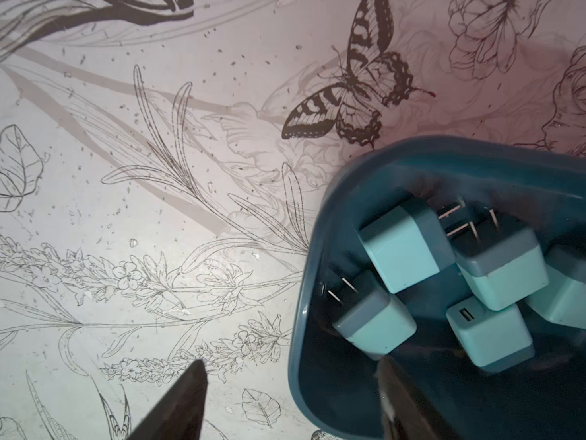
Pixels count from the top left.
If you ran np.flipud on the photo, which side would the teal plug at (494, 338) appear on, left or right?
1: left 2: right
Answer: 2
To move the teal plug off the picture by the shortest route, should it be slid right or left?
1: right 2: left
Answer: 1
To set a cup down right next to the teal box at (406, 243), which side of the image should it go on, left or right?
1: left 2: right
Answer: 2
